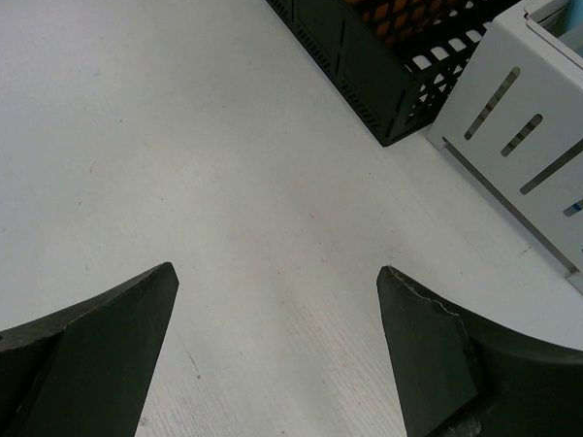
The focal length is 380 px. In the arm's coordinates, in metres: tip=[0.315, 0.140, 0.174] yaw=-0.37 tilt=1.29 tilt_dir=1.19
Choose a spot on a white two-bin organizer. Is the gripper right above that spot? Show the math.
White two-bin organizer: pixel (519, 119)
Going straight down, the gripper lands at: (278, 334)
Gap right in the image ≈ 0.166 m
Gap up in the image ≈ 0.133 m
Image right, in the arm's axes = (cos(yaw), sin(yaw)) = (cos(-0.37), sin(-0.37)) = (0.932, -0.362)
Image up, in the arm's axes = (-sin(yaw), cos(yaw)) = (0.362, 0.932)
Move = gap right * image right + gap up * image up = 0.166 * (0.932, -0.362) + 0.133 * (0.362, 0.932) = (0.203, 0.064) m
New position = tip + move = (0.315, 0.140) + (0.203, 0.064) = (0.518, 0.204) m
Length of the move = sqrt(0.203^2 + 0.064^2) = 0.213 m
Lined up (within 0.02 m)? 0.213 >= 0.02, so no
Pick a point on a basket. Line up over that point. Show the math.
Basket: pixel (390, 66)
Going straight down, the gripper lands at: (278, 334)
Gap right in the image ≈ 0.081 m
Gap up in the image ≈ 0.184 m
Image right, in the arm's axes = (cos(yaw), sin(yaw)) = (cos(-0.37), sin(-0.37)) = (0.932, -0.362)
Image up, in the arm's axes = (-sin(yaw), cos(yaw)) = (0.362, 0.932)
Move = gap right * image right + gap up * image up = 0.081 * (0.932, -0.362) + 0.184 * (0.362, 0.932) = (0.142, 0.142) m
New position = tip + move = (0.315, 0.140) + (0.142, 0.142) = (0.457, 0.282) m
Length of the move = sqrt(0.142^2 + 0.142^2) = 0.201 m
Lined up before the move (within 0.02 m)? 0.201 >= 0.02, so no
